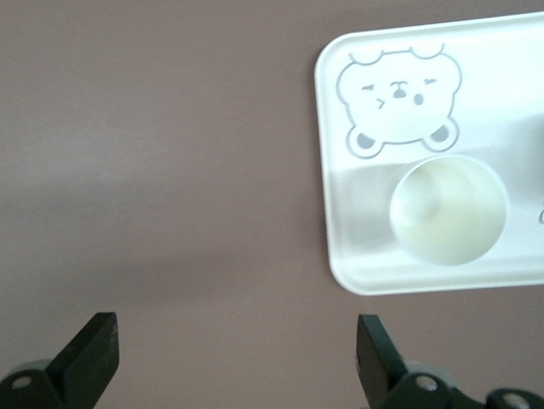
If the robot grabbed at the view's centre and missed the cup, on which side of the cup did that attempt land, right or left? Answer: left
To put the cup dead centre, is aiming the camera a bit more to the left the correct fix? Answer: no
